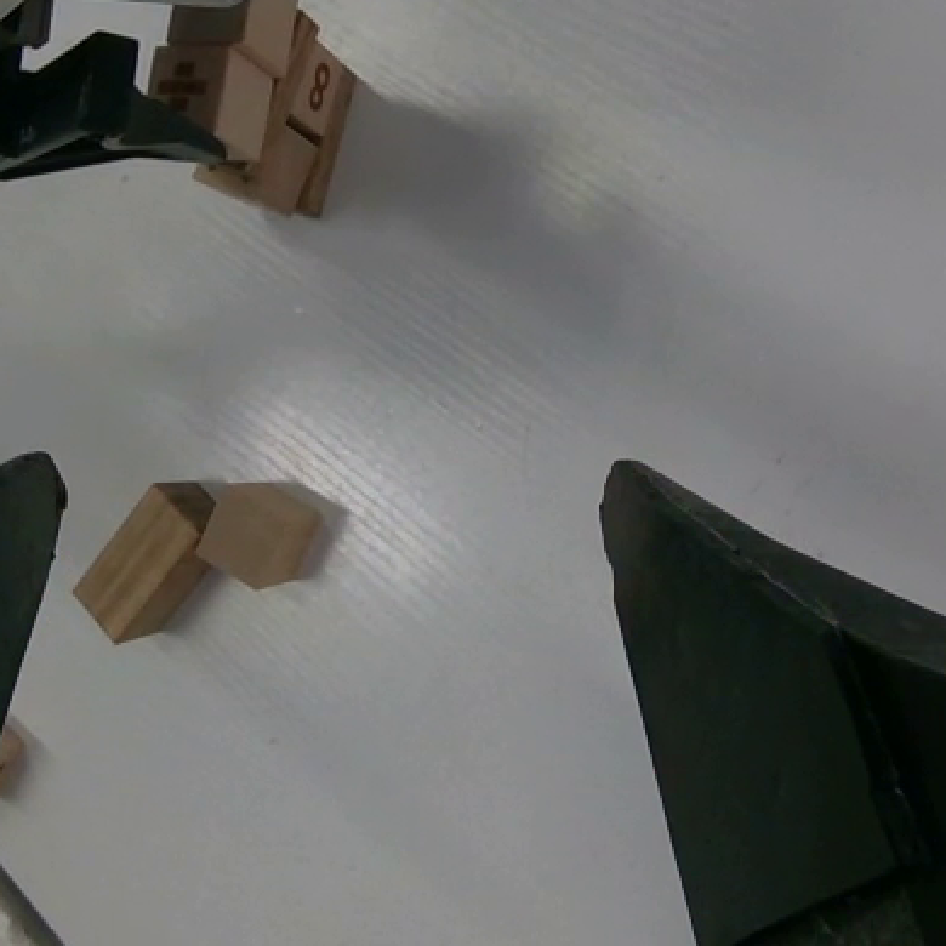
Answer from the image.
(1) Would the block at pixel (144,573) remain out ahead of the end effector after it moves 20 centimetres forward?
Solution: no
(2) How deep is the small cube at pixel (209,86) relative to the fingertips, in the gripper's pointing direction? (Unit: centimeters) Digits only.
Solution: 17.6
(3) Relative to the hand, does the block at pixel (144,573) fall on the left or right?
Solution: left
(4) Exercise: find the lateral displacement from the fingertips to the small cube at pixel (209,86). (Unit: centimeters)
Solution: left by 4.4
